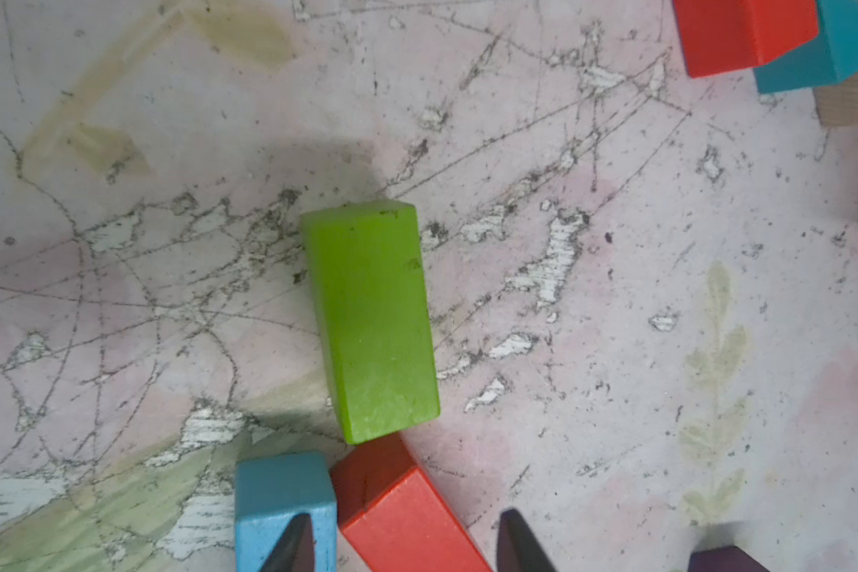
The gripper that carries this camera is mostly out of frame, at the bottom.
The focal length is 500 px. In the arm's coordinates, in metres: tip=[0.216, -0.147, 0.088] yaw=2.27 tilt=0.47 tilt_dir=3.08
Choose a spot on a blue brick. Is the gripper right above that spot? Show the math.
Blue brick: at (278, 494)
Going straight down, the gripper lands at: (351, 429)
Offset right in the image ≈ -0.020 m
Offset up in the image ≈ -0.020 m
Image right, in the arm's axes = (cos(yaw), sin(yaw)) = (cos(2.27), sin(2.27)) = (-0.644, 0.765)
Image up, in the arm's axes = (-sin(yaw), cos(yaw)) = (-0.765, -0.644)
Move = offset right × image right + offset up × image up = -0.020 × (-0.644, 0.765) + (-0.020) × (-0.765, -0.644) = (0.028, -0.002) m
New position = tip + move = (0.216, -0.147) + (0.028, -0.002) = (0.244, -0.149) m
Length of the move = √(0.028² + (-0.002)²) = 0.028 m
Lined up (within 0.02 m)? 0.028 ≥ 0.02, so no
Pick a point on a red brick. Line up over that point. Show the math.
Red brick: at (422, 557)
Going straight down, the gripper lands at: (351, 429)
Offset right in the image ≈ 0.022 m
Offset up in the image ≈ -0.044 m
Image right, in the arm's axes = (cos(yaw), sin(yaw)) = (cos(2.27), sin(2.27)) = (-0.644, 0.765)
Image up, in the arm's axes = (-sin(yaw), cos(yaw)) = (-0.765, -0.644)
Move = offset right × image right + offset up × image up = 0.022 × (-0.644, 0.765) + (-0.044) × (-0.765, -0.644) = (0.019, 0.045) m
New position = tip + move = (0.216, -0.147) + (0.019, 0.045) = (0.235, -0.102) m
Length of the move = √(0.019² + 0.045²) = 0.049 m
Lined up before the move (within 0.02 m)? 0.049 ≥ 0.02, so no
